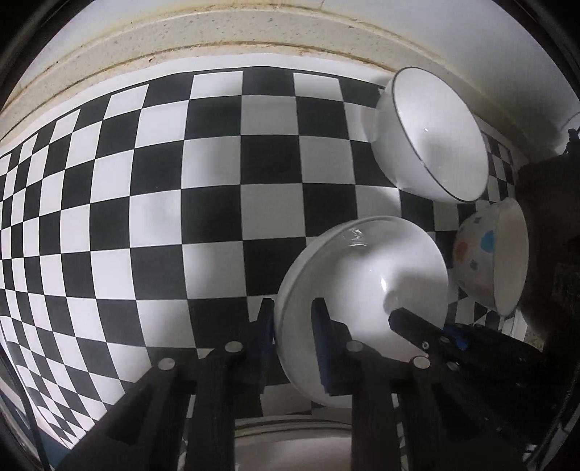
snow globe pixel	can't see any snow globe
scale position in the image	not in the image
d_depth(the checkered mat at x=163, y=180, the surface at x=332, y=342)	2.4 inches
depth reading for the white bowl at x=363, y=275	5.8 inches
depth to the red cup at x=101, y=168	red cup not found
